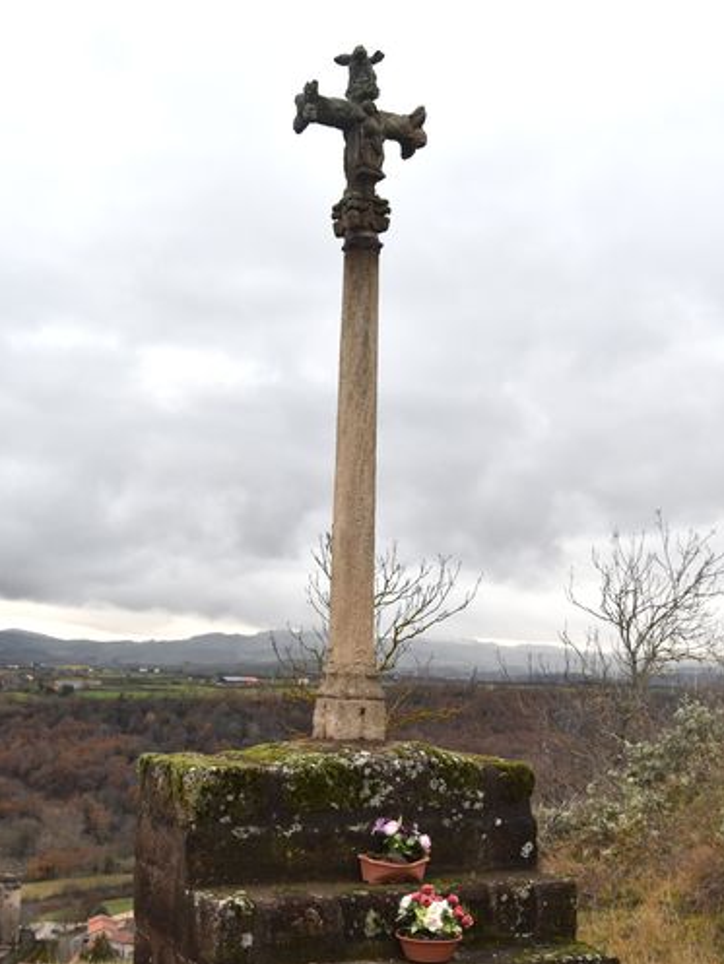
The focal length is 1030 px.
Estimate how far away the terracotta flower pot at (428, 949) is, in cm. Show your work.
Endpoints: (397, 941), (461, 944)
True size ~ 32.3 cm
Size in the image = sqrt((461 - 397)**2 + (944 - 941)**2) = 64 px
Depth = focal length * true size / size in the image = 1030 * 32.3 / 64 = 519.8 cm
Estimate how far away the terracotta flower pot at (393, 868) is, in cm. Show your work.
Endpoints: (359, 868), (426, 873)
True size ~ 36.0 cm
Size in the image = sqrt((426 - 359)**2 + (873 - 868)**2) = 67 px
Depth = focal length * true size / size in the image = 1030 * 36.0 / 67 = 553.4 cm
